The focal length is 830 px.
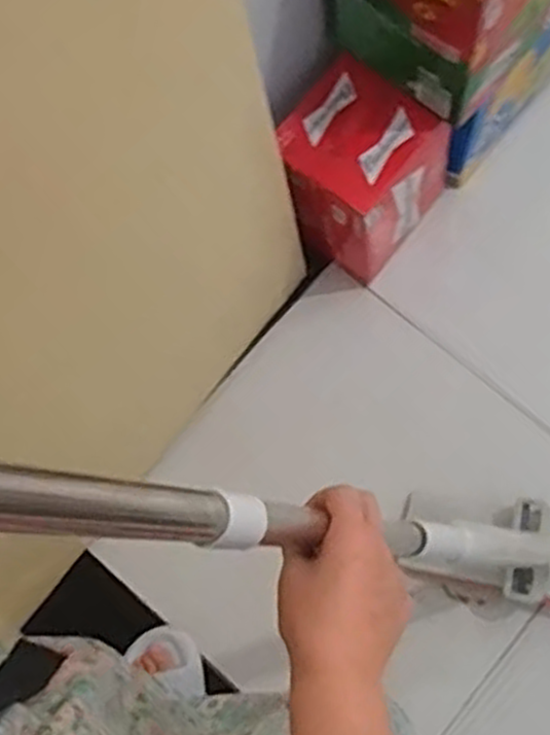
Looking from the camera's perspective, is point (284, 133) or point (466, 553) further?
point (284, 133)

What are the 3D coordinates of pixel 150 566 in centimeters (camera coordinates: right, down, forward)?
(-18.0, 29.5, 125.4)

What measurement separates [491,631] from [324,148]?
73.8 cm

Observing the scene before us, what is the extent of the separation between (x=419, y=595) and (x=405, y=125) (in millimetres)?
685

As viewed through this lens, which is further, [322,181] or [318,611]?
[322,181]

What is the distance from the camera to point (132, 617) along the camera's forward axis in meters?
1.242

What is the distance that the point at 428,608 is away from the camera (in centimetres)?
122.8

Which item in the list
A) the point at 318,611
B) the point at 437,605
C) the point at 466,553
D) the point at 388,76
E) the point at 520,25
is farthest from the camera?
the point at 437,605

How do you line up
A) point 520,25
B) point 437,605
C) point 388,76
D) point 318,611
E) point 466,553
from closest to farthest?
point 318,611 < point 466,553 < point 520,25 < point 388,76 < point 437,605

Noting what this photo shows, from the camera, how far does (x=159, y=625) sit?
4.040 feet

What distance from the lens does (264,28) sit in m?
1.072

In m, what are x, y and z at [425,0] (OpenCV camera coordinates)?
(0.174, -0.421, 0.932)

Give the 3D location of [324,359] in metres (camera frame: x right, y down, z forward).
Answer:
(0.082, -0.012, 1.316)

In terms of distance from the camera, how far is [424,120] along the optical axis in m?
1.108

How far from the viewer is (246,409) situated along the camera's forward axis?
132.7cm

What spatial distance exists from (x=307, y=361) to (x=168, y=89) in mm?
625

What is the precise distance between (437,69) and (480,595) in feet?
2.448

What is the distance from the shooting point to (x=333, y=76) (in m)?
1.139

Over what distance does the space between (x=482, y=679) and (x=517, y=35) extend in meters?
0.899

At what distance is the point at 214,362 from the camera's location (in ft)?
4.053

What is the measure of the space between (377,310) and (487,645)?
1.750 feet

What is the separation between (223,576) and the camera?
124.1cm
